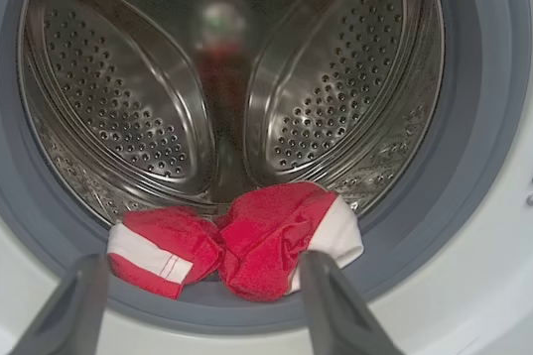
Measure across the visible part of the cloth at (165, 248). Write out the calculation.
True size ≈ 8.9 cm
Edges: (112, 228), (216, 268)
Size in the image = √((216 - 112)² + (268 - 228)²) = 111 px
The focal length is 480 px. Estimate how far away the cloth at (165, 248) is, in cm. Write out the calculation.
Distance = focal length · true size / size in the image = 480 · 8.9 / 111 = 38.5 cm
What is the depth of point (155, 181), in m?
0.703
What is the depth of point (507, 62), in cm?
26.6
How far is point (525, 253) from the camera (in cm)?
33.3
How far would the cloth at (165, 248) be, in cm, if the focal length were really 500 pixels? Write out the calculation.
Distance = focal length · true size / size in the image = 500 · 8.9 / 111 = 40.1 cm
